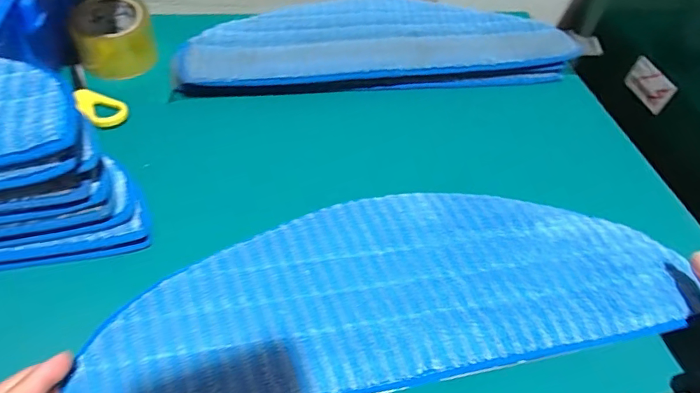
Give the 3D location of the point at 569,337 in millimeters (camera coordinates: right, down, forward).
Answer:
(170, 110, 354)

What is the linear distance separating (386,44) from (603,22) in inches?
14.23

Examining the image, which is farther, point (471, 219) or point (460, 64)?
point (460, 64)

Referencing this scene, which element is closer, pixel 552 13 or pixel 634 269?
pixel 634 269

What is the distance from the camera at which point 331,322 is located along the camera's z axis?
1.107ft

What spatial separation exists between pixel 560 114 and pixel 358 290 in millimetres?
425

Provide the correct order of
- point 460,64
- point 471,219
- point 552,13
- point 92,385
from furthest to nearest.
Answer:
point 552,13 → point 460,64 → point 471,219 → point 92,385

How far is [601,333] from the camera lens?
1.177 feet

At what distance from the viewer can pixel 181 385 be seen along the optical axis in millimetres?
302

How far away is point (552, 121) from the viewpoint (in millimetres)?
623

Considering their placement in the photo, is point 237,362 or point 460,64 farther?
point 460,64

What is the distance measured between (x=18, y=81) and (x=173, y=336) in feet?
0.74

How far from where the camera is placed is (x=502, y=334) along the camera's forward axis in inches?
13.62

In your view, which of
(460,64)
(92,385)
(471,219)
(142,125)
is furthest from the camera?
(460,64)

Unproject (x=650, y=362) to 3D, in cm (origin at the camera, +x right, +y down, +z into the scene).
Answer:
(26.0, 14.4, 39.7)

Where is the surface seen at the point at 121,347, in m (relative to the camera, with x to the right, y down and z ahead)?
(-0.159, 0.106, 0.313)

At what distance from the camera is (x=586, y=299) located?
1.221 ft

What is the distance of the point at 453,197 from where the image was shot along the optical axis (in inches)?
16.94

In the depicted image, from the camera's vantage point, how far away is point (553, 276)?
38.3 centimetres

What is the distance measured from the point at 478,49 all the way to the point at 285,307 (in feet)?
1.45

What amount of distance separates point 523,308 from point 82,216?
0.37 metres

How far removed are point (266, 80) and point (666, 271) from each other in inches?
17.70

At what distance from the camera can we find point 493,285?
37.2cm
